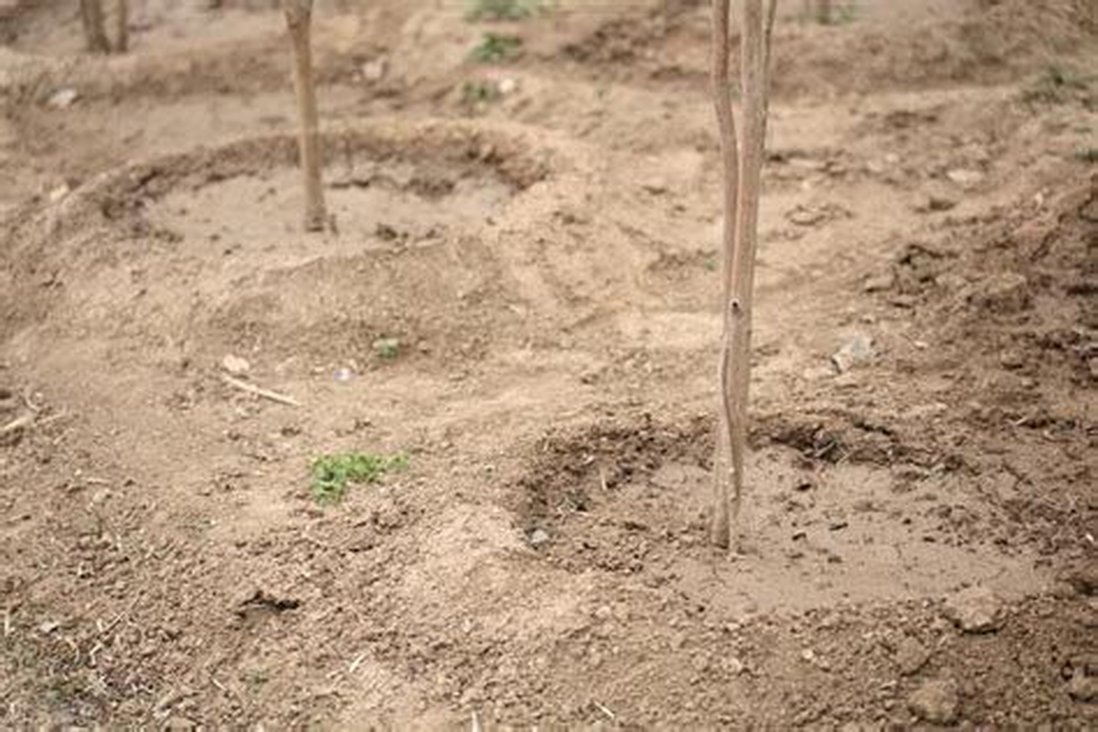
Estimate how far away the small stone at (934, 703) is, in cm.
340.2
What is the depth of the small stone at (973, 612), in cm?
366.6
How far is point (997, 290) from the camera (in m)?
5.305
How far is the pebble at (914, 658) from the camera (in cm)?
353.7
